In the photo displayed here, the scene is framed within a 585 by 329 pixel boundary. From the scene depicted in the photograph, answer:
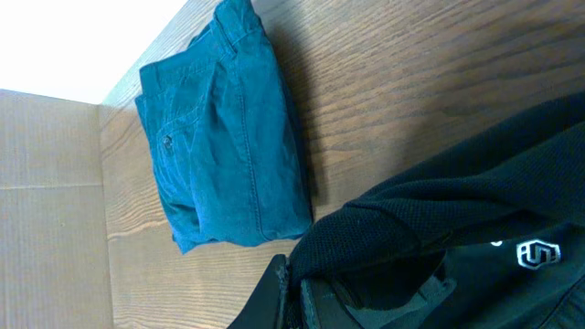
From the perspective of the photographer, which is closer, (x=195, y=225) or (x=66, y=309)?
(x=195, y=225)

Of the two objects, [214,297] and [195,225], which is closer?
[195,225]

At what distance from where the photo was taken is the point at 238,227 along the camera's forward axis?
10.83 inches

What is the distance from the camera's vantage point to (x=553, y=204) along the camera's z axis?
0.358 ft

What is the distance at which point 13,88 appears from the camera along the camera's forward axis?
2.083 ft

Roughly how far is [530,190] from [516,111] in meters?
0.136

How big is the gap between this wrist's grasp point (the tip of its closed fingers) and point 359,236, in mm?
24

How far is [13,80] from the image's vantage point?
613 mm

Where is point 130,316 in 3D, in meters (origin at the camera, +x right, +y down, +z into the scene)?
(-0.340, 0.313, 0.607)

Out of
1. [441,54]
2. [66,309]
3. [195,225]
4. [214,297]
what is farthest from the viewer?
[66,309]

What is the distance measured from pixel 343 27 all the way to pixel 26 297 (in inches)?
29.61

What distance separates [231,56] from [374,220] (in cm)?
25.0

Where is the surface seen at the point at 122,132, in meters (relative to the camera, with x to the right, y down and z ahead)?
(-0.384, -0.073, 0.656)

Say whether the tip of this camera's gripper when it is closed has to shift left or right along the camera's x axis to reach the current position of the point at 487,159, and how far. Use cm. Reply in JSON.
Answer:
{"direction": "right", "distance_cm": 9.6}

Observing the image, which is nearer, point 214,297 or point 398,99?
point 398,99

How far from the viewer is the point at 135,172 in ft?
1.982

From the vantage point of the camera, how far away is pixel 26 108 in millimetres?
650

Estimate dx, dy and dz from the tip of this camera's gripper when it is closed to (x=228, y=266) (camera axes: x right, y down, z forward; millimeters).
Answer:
(-90, 107, 316)

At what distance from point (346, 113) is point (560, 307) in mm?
217

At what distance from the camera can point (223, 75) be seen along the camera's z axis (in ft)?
0.992

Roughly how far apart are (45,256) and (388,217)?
772 mm

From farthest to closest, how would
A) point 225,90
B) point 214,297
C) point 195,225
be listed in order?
point 214,297, point 195,225, point 225,90

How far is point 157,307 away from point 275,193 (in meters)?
0.426

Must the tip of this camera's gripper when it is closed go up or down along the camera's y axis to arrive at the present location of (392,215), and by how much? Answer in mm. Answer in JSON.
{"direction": "up", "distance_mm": 18}

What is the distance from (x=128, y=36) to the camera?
0.555 m

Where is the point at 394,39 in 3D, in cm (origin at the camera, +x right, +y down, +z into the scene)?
(9.1, -11.5, 27.0)

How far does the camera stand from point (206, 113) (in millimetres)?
293
